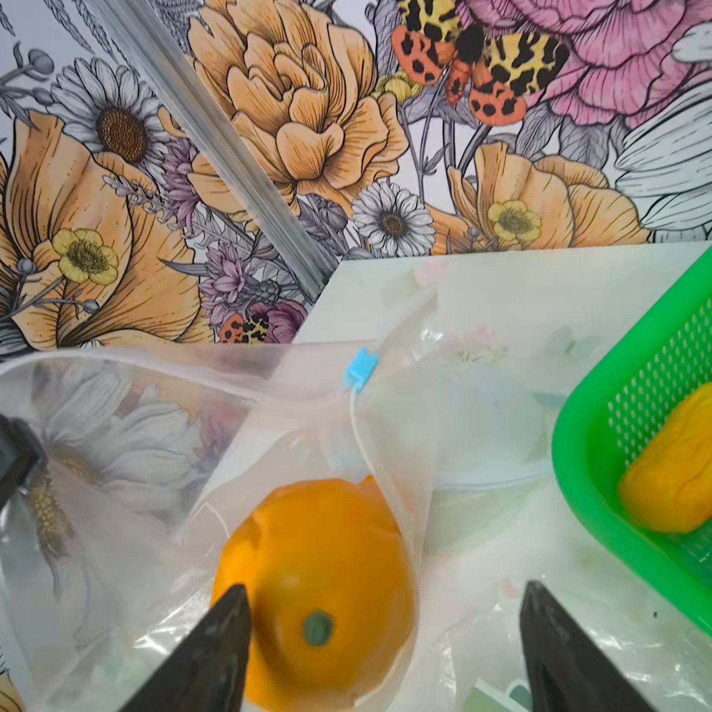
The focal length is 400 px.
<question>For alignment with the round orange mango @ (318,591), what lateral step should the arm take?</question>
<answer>left 16 mm</answer>
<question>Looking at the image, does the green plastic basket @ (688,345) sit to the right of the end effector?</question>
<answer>yes</answer>
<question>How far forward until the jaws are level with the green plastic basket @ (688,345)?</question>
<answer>200 mm</answer>
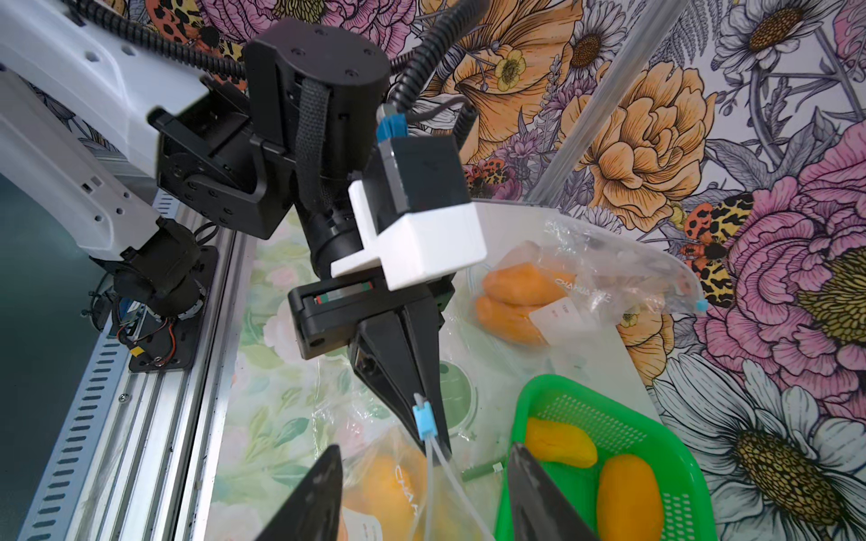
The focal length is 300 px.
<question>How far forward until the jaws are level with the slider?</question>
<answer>46 mm</answer>
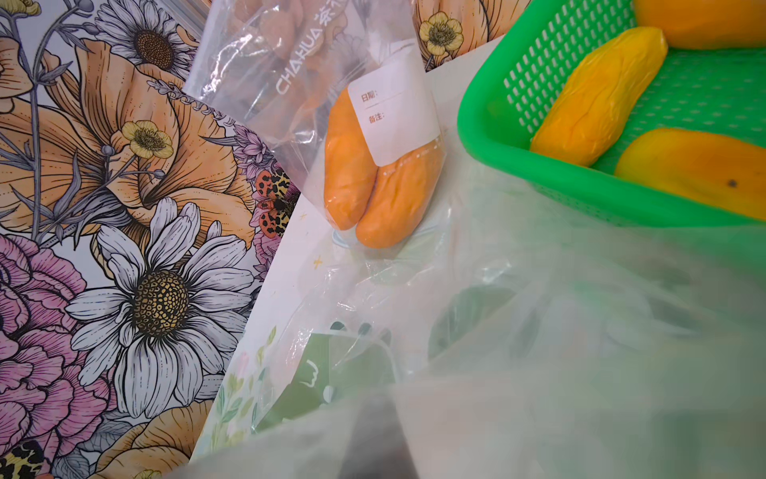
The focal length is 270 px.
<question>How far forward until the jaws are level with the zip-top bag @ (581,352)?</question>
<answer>75 mm</answer>
